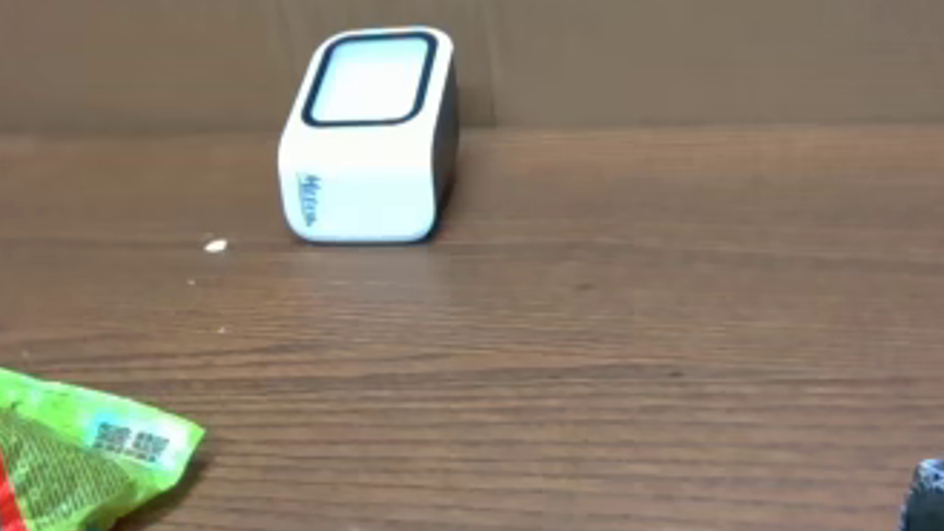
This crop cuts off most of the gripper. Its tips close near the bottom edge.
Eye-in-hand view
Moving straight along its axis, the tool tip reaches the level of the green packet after 8.2 inches.
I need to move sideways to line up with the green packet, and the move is 5.6 inches left.
